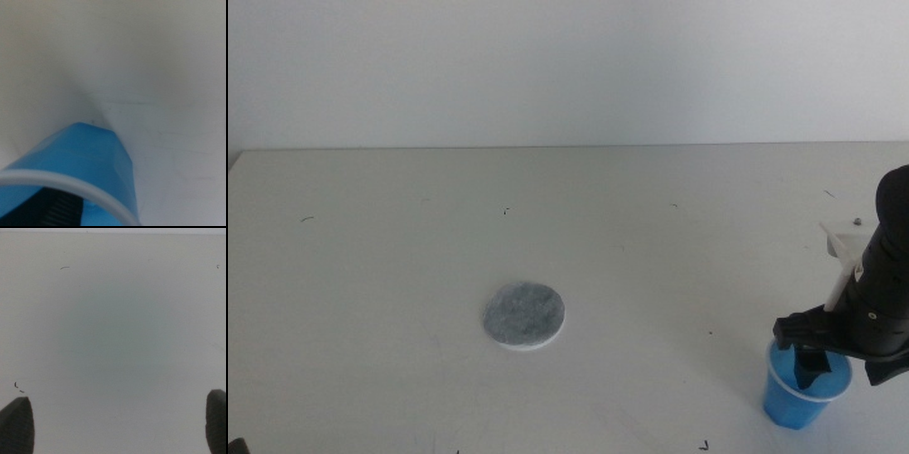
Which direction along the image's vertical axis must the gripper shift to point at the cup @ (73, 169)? Shift up, then it points at the cup @ (73, 169).
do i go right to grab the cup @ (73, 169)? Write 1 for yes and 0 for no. 0
